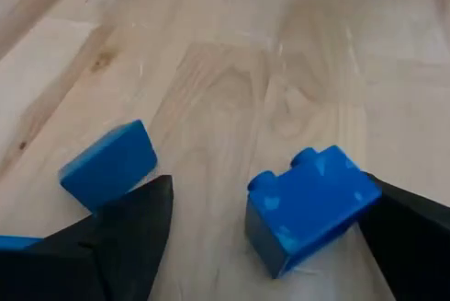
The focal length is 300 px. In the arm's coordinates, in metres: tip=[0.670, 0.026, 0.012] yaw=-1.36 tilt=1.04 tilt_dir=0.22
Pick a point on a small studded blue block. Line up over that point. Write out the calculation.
Small studded blue block: at (309, 207)
Where the gripper would land: (264, 193)
Gap right in the image ~ 0.009 m
Gap up in the image ~ -0.019 m
Image right, in the arm's axes = (cos(yaw), sin(yaw)) = (cos(-1.36), sin(-1.36)) = (0.209, -0.978)
Image up, in the arm's axes = (-sin(yaw), cos(yaw)) = (0.978, 0.209)
Move = gap right * image right + gap up * image up = 0.009 * (0.209, -0.978) + (-0.019) * (0.978, 0.209) = (-0.017, -0.013) m
Goal = tip + move = (0.670, 0.026) + (-0.017, -0.013) = (0.653, 0.013) m
Distance to move = sqrt((-0.017)**2 + (-0.013)**2) = 0.021 m
Lined up to begin with (within 0.02 m)? 0.021 >= 0.02, so no
